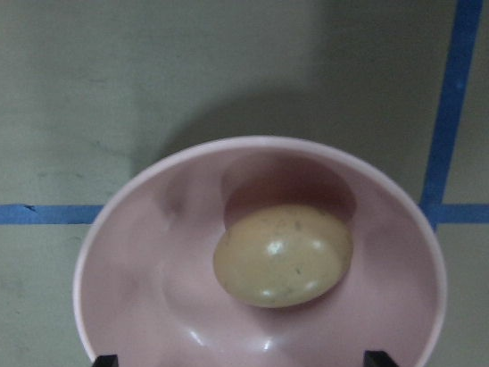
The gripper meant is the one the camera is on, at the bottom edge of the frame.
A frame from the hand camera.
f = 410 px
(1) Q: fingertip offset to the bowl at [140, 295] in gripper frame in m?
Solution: Head 0.043 m to the left, 0.017 m up and 0.036 m forward.
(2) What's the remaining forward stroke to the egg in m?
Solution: Something like 0.012 m.
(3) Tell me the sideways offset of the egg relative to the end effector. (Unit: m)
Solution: Just about 0.019 m to the right.
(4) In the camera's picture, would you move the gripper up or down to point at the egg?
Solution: Up, as the camera sees it.
